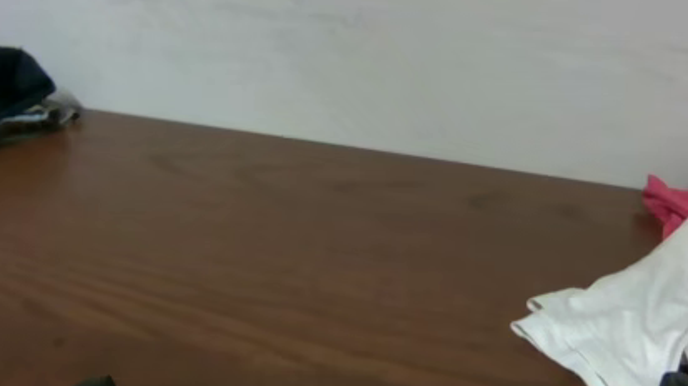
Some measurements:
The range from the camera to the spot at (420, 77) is 0.584 m.
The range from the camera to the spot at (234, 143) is 0.629 m.
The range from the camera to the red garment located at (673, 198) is 0.510 m.
